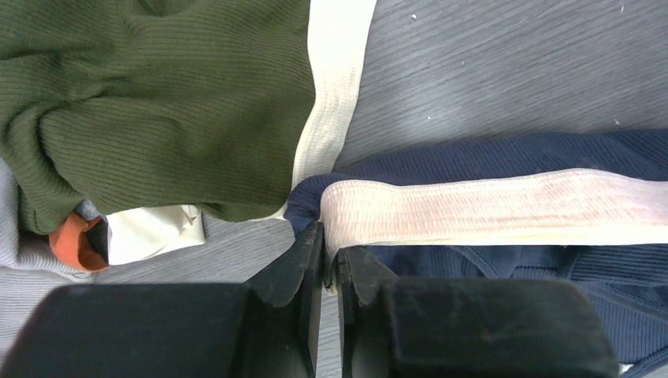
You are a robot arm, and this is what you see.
Q: How much more distant from the viewpoint is the spot at (x=203, y=261) than the spot at (x=547, y=187)?
A: The additional distance from the camera to the spot at (x=203, y=261), beyond the spot at (x=547, y=187), is 8.1cm.
Q: How much more distant from the viewpoint is the orange scrap at (x=72, y=241) than the spot at (x=146, y=173)?
A: The additional distance from the camera to the orange scrap at (x=72, y=241), beyond the spot at (x=146, y=173), is 4.0cm.
Q: How much more distant from the viewpoint is the spot at (x=339, y=56) than the spot at (x=369, y=288)?
A: The additional distance from the camera to the spot at (x=339, y=56), beyond the spot at (x=369, y=288), is 9.5cm.
Q: Distance from camera: which is greater, the spot at (x=351, y=296) or the spot at (x=233, y=149)?
A: In terms of distance to the camera, between the spot at (x=351, y=296) and the spot at (x=233, y=149) the larger belongs to the spot at (x=233, y=149).
